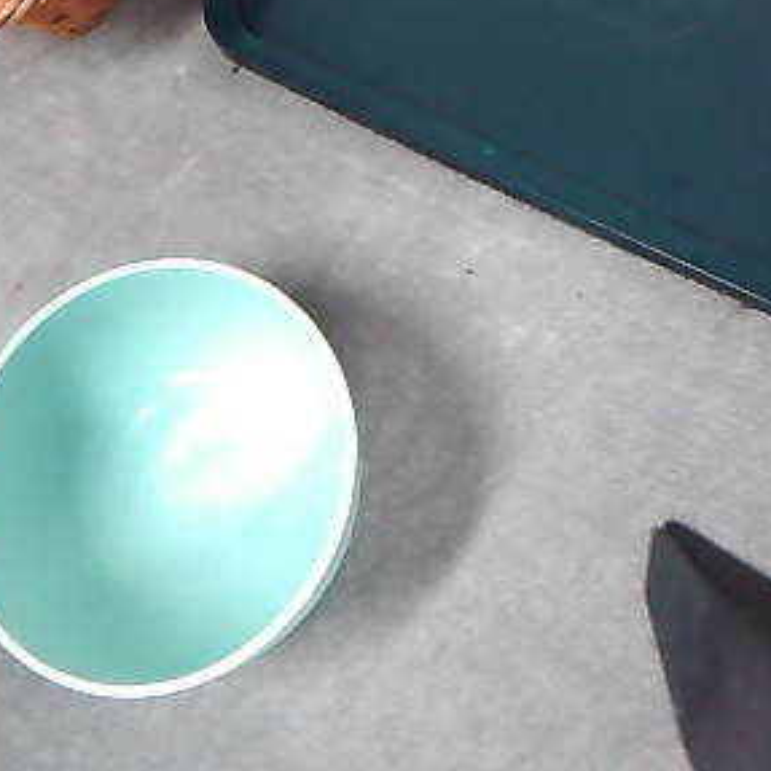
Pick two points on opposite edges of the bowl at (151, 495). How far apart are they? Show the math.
Real size ≈ 12.1 cm
Edge pixels: (153, 261), (153, 694)
Size in pixels = 694 − 261 = 433 px
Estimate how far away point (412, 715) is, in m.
0.337
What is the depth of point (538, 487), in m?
0.349
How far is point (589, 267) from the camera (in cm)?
36.7
